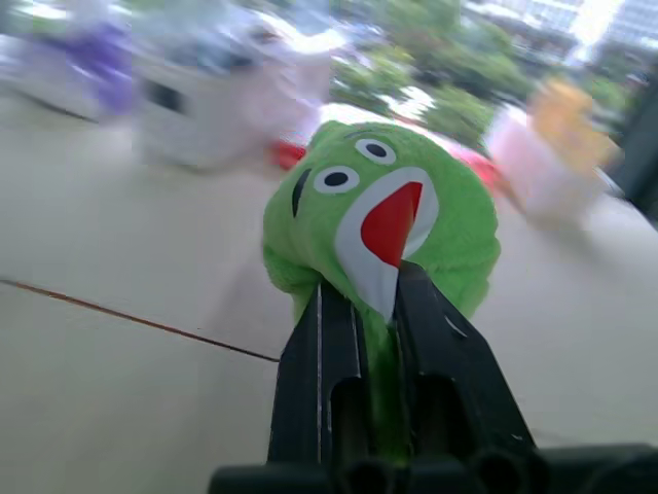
Where along the depth axis is point (83, 96), counting from the camera?
38.3 centimeters
Point (438, 472) is how far from the camera?
5.2 centimeters
Is it point (198, 31) or point (441, 180) that's farther from the camera?
Point (198, 31)
Is point (70, 300) out past 10 centimeters from the camera?
Yes
distance from camera to point (294, 68)?
42.0 centimeters
Depth estimate for point (368, 182), please.
8.7 centimeters
